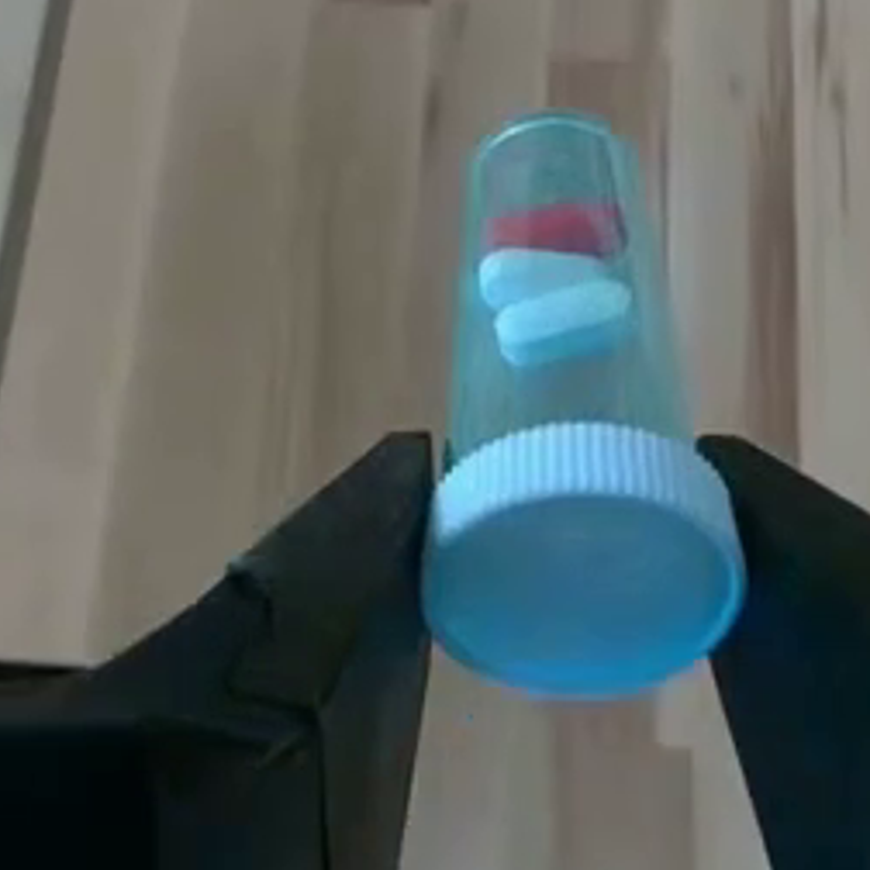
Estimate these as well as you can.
Operator: More than 3.9 cm wide: is that true of the white cap seen at 585,581?
[1] Yes
[2] No
Robot: 2
Operator: Give me the depth of the white cap seen at 585,581.
[1] 8.7 cm
[2] 13.4 cm
[3] 3.6 cm
[4] 5.6 cm
Robot: 1
